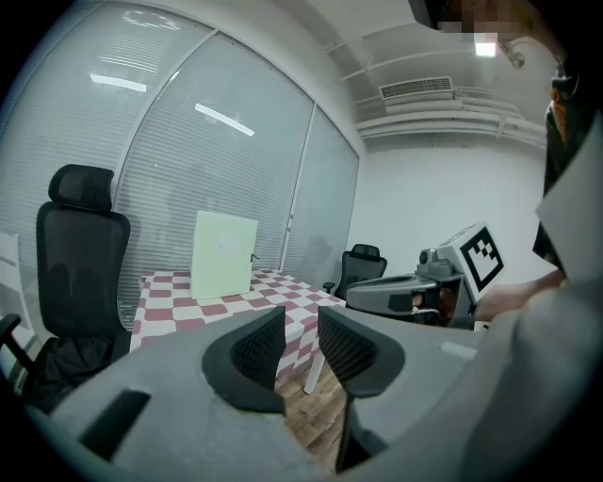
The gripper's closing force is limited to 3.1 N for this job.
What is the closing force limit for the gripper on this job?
3.1 N
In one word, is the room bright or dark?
Bright
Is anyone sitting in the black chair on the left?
No, it's empty.
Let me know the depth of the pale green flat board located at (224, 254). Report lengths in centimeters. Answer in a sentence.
Along the camera's viewing axis, the pale green flat board located at (224, 254) is 49.9cm out.
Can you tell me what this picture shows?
A wide-angle view past dark gripper fingers shows a room with a checkered table holding a pale green boxy object, black office chairs, large glass panels, and another gripper device with a black-and-white marker held at the right.
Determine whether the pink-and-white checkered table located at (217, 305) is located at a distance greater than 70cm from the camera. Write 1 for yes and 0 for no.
0
